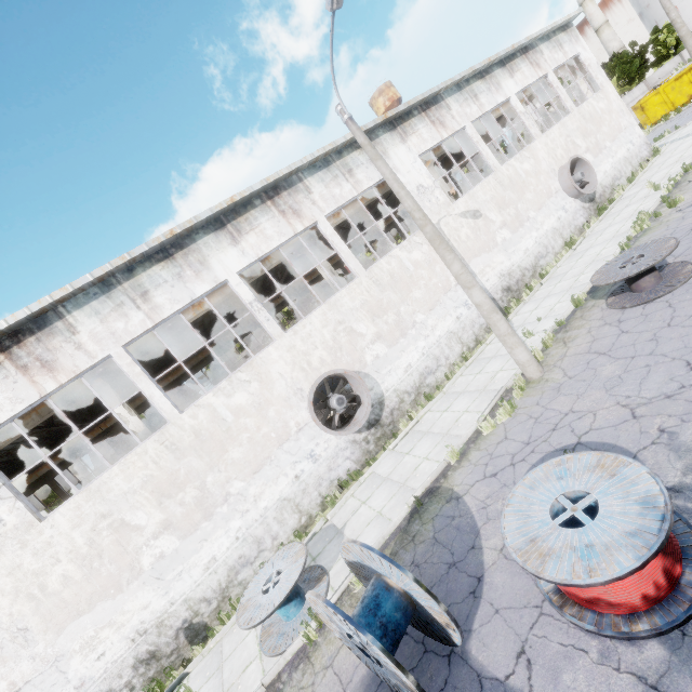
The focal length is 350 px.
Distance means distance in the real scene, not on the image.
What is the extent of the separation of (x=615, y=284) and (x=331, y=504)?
37.8 feet

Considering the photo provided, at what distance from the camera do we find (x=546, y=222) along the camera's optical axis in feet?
57.8

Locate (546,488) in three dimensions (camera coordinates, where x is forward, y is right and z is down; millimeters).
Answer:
(5203, 3016, 2138)

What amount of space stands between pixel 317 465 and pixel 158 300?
24.0ft

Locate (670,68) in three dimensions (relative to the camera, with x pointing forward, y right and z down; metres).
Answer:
(33.75, 31.69, -27.05)

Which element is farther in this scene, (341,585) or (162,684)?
(162,684)

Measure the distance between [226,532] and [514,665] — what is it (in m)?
8.36

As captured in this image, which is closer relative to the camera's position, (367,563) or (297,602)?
(367,563)

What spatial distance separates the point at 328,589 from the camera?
7992mm

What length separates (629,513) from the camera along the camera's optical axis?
13.5 feet

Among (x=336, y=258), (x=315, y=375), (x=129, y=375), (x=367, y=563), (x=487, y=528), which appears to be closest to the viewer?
(x=367, y=563)

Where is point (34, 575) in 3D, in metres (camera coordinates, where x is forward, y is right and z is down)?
(8.68, -7.83, 5.76)

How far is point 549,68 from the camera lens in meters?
19.9

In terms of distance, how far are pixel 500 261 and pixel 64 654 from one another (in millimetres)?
19774

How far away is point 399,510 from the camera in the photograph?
8.73 metres

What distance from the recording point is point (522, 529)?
4.89 m

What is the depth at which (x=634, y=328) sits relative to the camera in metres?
8.59

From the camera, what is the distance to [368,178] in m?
14.2

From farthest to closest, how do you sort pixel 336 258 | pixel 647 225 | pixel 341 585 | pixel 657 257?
pixel 336 258 → pixel 647 225 → pixel 657 257 → pixel 341 585

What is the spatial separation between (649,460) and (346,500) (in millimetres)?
7959

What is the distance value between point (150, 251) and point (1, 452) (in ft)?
54.8

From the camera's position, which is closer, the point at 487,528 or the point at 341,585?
the point at 487,528

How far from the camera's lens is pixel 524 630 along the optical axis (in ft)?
15.3
